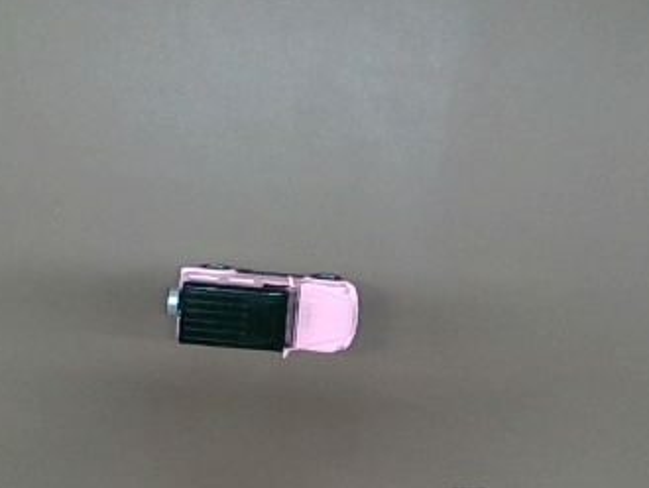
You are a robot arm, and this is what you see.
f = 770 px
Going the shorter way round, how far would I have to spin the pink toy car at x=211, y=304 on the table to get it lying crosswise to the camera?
5°

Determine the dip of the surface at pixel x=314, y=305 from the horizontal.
15°

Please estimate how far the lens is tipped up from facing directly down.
8°

